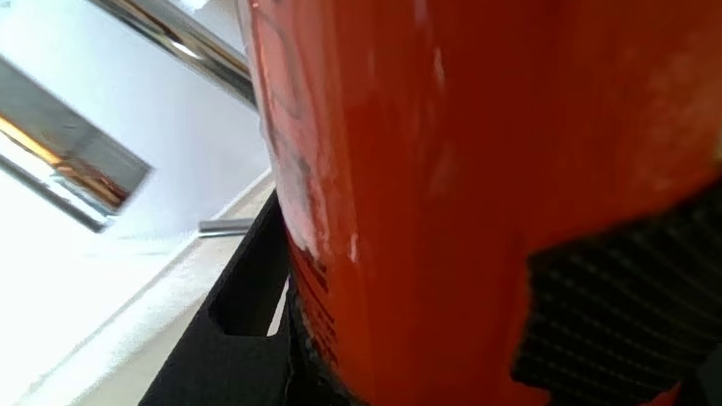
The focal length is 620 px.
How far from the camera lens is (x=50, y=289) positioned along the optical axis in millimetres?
527

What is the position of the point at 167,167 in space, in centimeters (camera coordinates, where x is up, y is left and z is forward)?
(2.7, 14.1, 46.4)

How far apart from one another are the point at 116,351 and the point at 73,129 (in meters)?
0.47

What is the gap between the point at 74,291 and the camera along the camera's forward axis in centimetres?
53.4

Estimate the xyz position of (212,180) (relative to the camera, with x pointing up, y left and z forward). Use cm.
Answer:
(1.7, 11.2, 48.0)

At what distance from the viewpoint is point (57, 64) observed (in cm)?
39.3

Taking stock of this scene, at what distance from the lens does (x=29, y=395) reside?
612 mm

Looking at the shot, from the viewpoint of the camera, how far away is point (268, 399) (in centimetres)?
7.1

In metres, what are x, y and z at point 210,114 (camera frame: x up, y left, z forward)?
(0.062, 0.105, 0.440)

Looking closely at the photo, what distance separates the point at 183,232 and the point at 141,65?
0.513 ft

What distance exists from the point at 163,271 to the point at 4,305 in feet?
0.42

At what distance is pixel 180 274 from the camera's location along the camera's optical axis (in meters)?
0.54

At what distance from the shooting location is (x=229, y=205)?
502mm

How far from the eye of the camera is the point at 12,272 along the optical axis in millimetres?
505

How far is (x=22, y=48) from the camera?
1.251 feet
